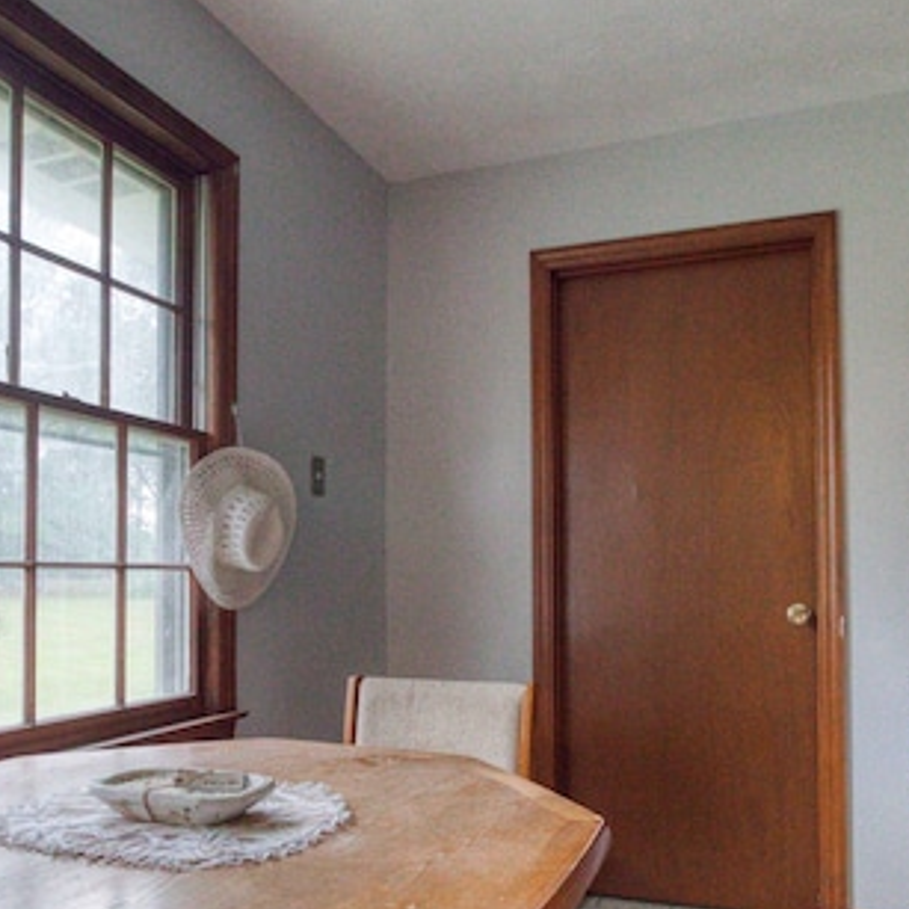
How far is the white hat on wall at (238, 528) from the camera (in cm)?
194.3
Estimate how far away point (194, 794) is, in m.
1.111
